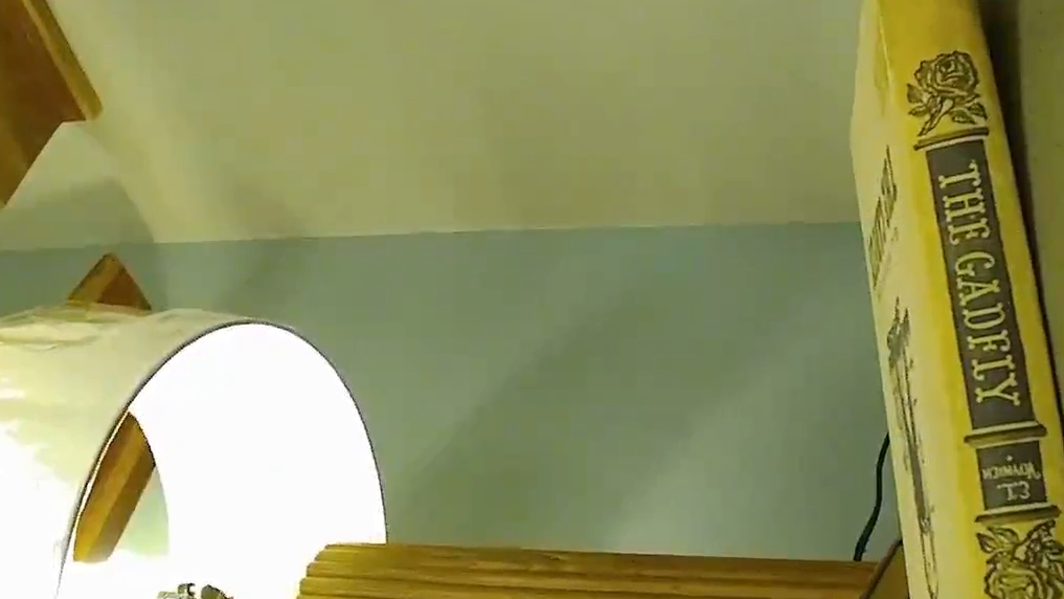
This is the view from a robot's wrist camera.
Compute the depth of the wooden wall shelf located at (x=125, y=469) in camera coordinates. About 140.2 cm from the camera.
